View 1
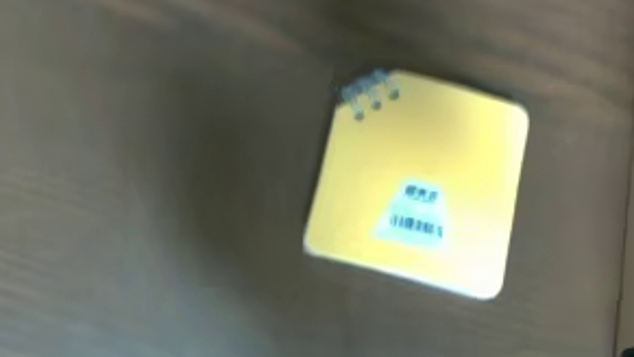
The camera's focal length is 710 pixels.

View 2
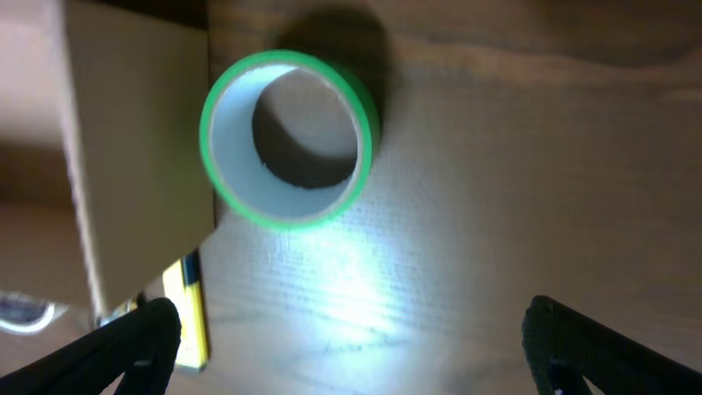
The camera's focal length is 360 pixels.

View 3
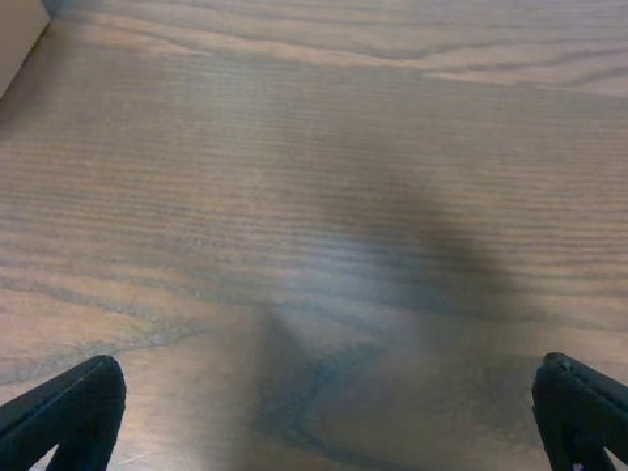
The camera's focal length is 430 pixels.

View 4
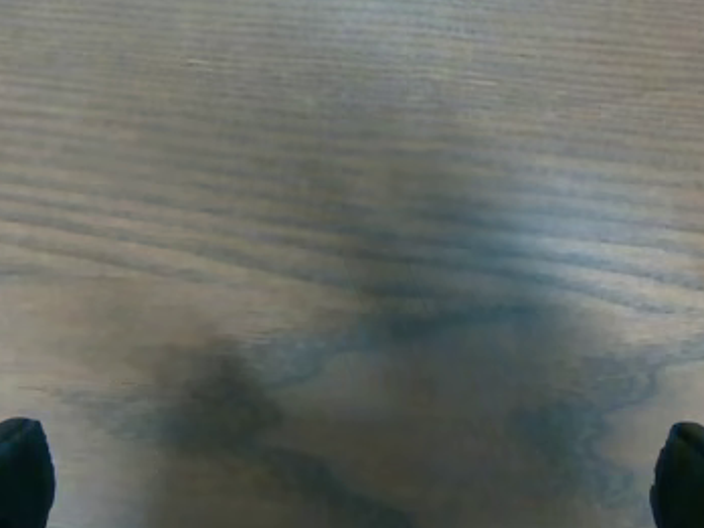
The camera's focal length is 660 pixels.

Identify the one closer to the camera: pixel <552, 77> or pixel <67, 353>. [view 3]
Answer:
Pixel <67, 353>, by the look of it.
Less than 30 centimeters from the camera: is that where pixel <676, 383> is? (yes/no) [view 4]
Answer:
yes
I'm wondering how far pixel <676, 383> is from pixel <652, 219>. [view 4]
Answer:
Approximately 4.9 centimeters.
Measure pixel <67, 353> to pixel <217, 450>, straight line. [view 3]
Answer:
My estimate is 7.6 centimeters.
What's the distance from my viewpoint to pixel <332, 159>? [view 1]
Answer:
Pixel <332, 159> sits about 28.2 centimeters away.
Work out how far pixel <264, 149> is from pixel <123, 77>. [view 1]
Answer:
It's about 6.7 centimeters.
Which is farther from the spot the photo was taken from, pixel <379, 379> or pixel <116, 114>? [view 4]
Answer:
Pixel <116, 114> is farther.
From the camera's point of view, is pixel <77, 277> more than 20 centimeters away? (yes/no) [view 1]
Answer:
yes
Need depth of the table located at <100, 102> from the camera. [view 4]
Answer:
The table located at <100, 102> sits about 21.6 centimeters away.
